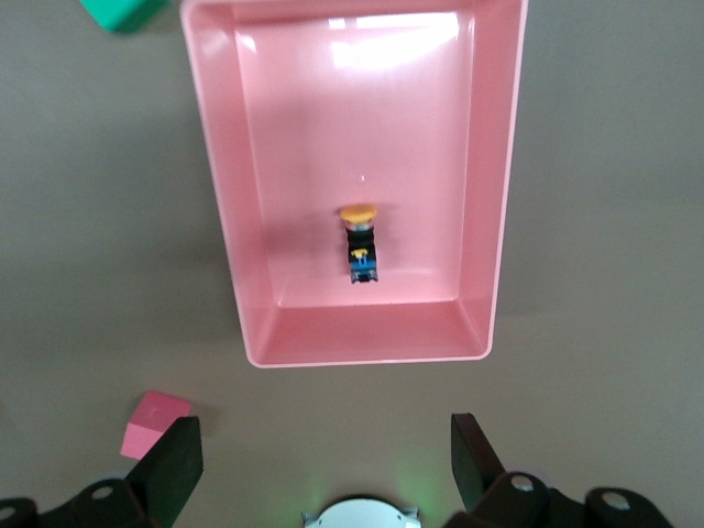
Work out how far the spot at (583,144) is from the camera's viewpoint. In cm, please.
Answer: It's roughly 42.4 cm from the lens.
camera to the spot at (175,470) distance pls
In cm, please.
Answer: The camera is 12.7 cm from the spot at (175,470).
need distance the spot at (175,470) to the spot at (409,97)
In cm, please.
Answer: Looks like 37.4 cm.
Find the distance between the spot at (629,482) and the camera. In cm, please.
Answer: Around 64.0 cm.
